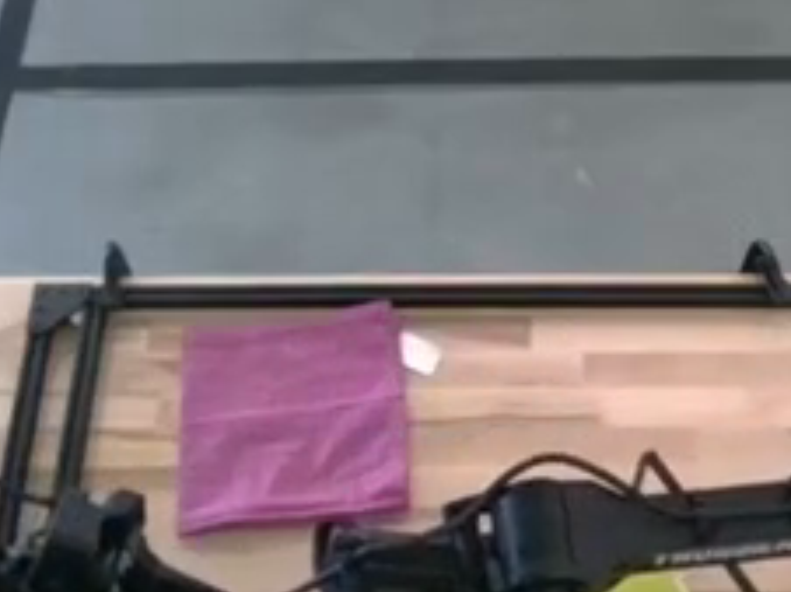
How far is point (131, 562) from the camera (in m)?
0.801
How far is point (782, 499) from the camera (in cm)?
67.3
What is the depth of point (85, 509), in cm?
74.1
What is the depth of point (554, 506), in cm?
65.7
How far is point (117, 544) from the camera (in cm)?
82.5
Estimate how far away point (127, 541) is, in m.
0.831
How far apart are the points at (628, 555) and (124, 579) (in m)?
0.370
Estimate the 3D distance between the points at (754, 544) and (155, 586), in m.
0.418
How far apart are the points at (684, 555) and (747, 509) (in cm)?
4.7
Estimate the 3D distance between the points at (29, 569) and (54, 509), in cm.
4.3
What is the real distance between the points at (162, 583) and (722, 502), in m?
0.397
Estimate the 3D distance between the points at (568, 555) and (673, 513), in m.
0.072
